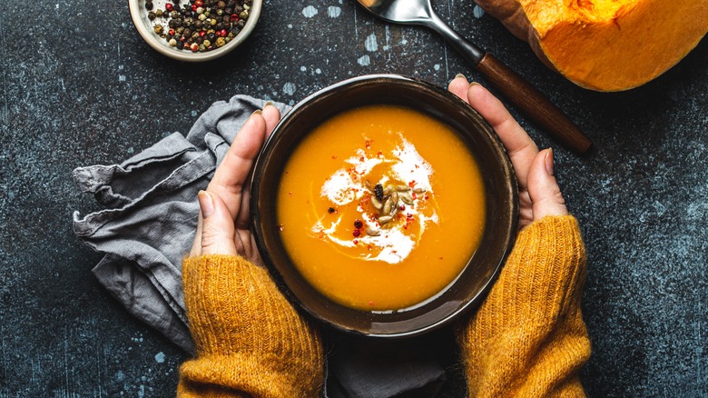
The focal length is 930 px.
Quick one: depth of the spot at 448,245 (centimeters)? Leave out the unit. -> 58.5
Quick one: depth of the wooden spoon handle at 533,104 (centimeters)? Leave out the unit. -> 64.5
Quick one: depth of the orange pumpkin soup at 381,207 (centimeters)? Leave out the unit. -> 57.3
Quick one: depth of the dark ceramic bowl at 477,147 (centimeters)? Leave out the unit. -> 58.5
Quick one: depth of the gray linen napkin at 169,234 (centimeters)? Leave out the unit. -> 64.8
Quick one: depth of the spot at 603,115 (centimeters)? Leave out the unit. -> 66.5
